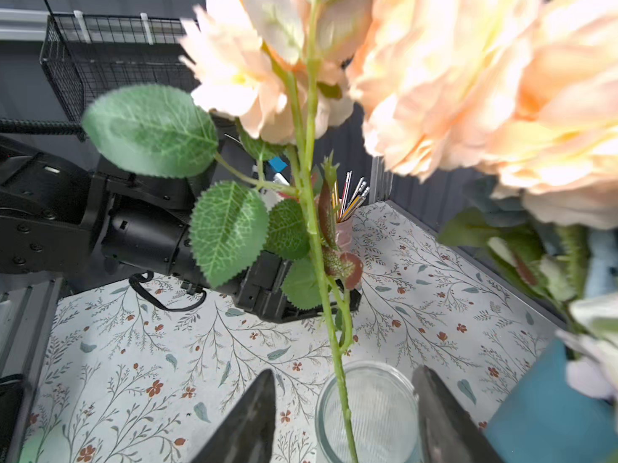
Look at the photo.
The broad green leaf at (146, 127) — how wide is it in reality?
=> 3.4 cm
